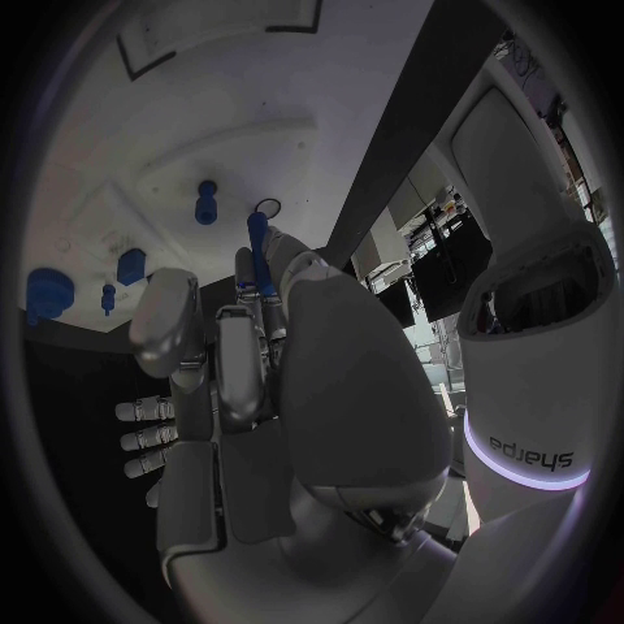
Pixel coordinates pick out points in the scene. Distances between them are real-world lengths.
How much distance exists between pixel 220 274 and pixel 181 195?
0.414ft

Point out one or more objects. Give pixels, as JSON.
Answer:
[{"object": "slim blue peg", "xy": [259, 251]}]

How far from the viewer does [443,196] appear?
658mm

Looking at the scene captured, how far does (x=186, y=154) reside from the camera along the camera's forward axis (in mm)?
65

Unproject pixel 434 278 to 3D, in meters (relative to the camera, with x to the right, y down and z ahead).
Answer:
(0.824, -0.169, 0.953)

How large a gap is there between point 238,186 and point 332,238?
0.551 feet

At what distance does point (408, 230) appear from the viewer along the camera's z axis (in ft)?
3.29

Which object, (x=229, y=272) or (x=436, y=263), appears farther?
(x=436, y=263)

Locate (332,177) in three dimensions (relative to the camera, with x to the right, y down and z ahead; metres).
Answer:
(0.021, -0.093, 0.134)

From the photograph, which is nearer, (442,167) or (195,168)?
(195,168)

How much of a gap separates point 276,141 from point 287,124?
11 mm

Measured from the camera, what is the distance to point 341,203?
0.569 feet

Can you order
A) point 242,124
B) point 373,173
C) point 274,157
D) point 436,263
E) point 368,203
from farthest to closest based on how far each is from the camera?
point 436,263, point 368,203, point 373,173, point 274,157, point 242,124

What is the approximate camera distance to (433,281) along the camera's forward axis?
963 millimetres

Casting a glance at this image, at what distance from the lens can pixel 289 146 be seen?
0.09m

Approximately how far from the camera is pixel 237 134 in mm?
71

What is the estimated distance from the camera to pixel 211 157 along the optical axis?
7.4cm

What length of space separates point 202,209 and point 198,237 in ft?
0.18
